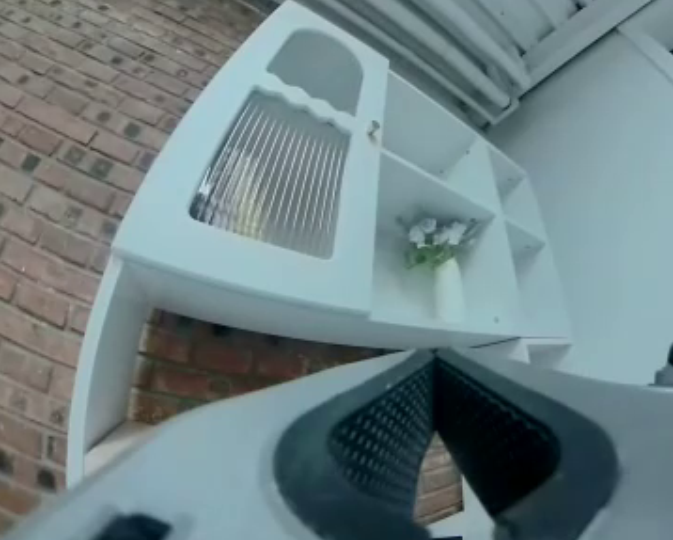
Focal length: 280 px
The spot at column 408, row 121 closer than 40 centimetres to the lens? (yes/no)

No

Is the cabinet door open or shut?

The cabinet door is shut.

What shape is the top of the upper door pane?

It is curved into an arch.

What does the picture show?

A gripper with dark fingers is in front of a white cabinet with a ribbed-glass door and open shelves, one holding a white vase of flowers, against a brick-patterned surface.

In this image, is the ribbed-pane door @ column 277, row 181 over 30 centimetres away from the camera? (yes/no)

Yes

